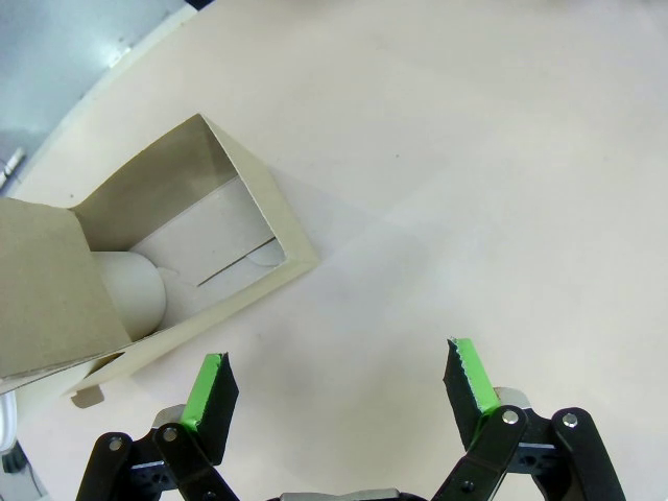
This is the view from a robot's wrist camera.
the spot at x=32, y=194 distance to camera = 287 millimeters.
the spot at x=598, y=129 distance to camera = 222 millimeters.
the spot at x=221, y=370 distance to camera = 131 millimeters.
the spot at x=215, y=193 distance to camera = 256 millimeters.
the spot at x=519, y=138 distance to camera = 230 millimeters.
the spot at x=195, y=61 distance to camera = 270 millimeters.
